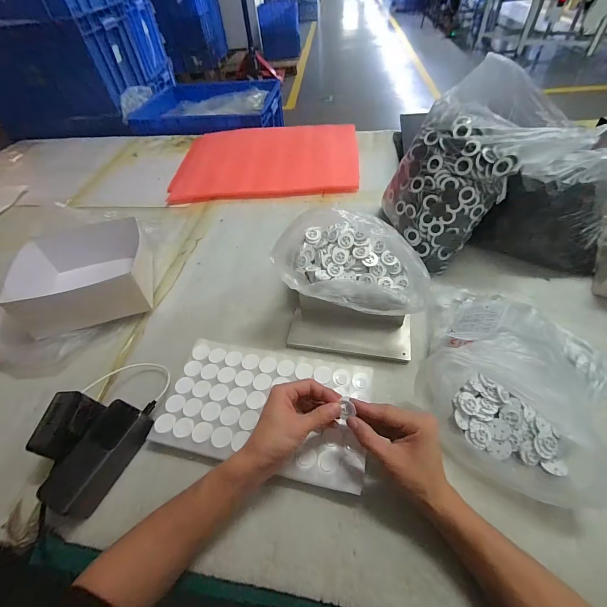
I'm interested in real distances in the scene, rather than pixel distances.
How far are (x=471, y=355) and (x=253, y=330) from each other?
0.34 metres

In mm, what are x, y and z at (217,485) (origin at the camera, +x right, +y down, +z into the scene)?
(-91, 193, 327)

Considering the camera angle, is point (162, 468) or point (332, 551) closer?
point (332, 551)

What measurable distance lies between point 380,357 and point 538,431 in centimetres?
21.4

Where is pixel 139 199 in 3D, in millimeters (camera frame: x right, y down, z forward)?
(-460, -292, 867)

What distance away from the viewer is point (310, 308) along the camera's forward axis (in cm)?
54.8

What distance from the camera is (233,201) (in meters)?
0.81

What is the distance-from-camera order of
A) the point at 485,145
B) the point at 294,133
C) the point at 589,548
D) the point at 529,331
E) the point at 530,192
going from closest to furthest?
the point at 589,548
the point at 529,331
the point at 485,145
the point at 530,192
the point at 294,133

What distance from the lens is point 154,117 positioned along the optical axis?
1.13 meters

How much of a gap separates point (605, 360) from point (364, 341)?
0.33m

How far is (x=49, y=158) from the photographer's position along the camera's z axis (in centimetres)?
122.0

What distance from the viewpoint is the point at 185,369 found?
475mm

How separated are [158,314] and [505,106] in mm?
723

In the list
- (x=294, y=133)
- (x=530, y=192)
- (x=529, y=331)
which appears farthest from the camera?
(x=294, y=133)

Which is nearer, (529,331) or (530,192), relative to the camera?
(529,331)

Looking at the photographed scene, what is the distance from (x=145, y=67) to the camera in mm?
1356

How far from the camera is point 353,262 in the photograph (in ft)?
1.65

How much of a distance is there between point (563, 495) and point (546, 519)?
0.113 ft

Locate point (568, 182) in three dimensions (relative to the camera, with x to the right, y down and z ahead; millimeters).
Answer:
(425, -194, 494)

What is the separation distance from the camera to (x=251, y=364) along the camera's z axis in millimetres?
475

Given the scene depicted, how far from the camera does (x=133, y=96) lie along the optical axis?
1188 millimetres

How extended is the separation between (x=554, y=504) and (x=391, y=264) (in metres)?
0.36

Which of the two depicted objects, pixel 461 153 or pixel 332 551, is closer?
pixel 332 551
